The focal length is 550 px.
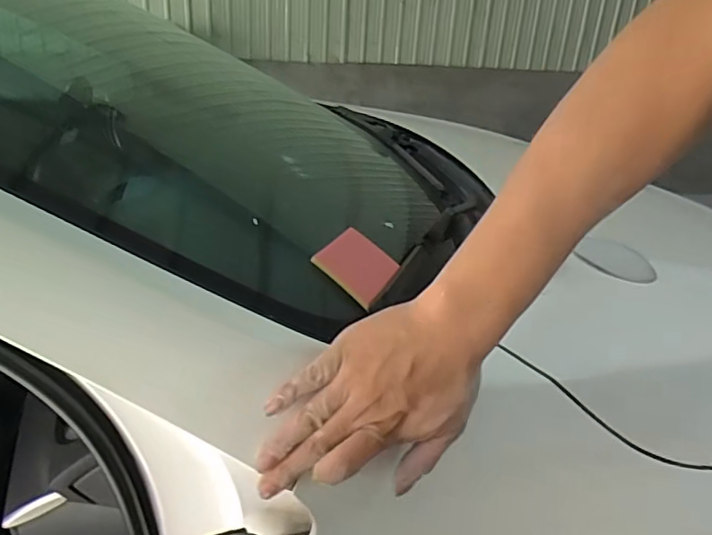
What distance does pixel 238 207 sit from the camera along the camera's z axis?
883mm

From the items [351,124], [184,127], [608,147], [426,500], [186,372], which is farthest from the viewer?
[351,124]

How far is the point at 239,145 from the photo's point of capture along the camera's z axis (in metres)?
1.001

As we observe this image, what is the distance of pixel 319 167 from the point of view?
1.072 metres

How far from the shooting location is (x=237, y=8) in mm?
2600

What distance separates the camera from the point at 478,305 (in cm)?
36.6

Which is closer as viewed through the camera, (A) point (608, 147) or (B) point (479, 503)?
(A) point (608, 147)

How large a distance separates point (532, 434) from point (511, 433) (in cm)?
2.0

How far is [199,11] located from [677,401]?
8.824 feet

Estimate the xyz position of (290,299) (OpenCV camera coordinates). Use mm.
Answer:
(-114, 55, 951)

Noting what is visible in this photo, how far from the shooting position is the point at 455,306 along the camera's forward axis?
370 millimetres

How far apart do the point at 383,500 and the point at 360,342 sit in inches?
5.22

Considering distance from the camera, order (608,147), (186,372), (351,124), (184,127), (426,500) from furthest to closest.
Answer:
(351,124) → (184,127) → (426,500) → (186,372) → (608,147)

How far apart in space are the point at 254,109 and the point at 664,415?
0.837m

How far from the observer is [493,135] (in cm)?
170.6

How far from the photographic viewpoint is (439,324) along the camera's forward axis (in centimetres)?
37.5

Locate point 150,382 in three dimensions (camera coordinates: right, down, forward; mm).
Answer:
(-137, 77, 365)

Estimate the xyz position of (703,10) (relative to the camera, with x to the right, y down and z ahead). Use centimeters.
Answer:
(19.0, -14.1, 30.0)

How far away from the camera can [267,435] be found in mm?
382

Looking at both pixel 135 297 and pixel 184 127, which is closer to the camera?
pixel 135 297

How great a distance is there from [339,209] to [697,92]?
77.6 cm

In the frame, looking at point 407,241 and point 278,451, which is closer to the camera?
point 278,451

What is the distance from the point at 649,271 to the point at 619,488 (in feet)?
1.204
